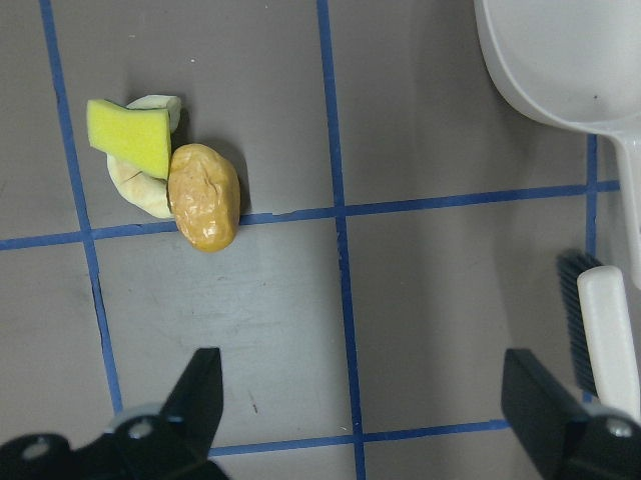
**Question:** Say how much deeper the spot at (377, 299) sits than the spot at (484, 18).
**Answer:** approx. 6.6 centimeters

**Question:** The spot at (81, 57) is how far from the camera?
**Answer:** approx. 41.5 centimeters

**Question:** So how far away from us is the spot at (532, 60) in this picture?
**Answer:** approx. 42.4 centimeters

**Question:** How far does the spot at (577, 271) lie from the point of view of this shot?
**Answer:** approx. 44.4 centimeters

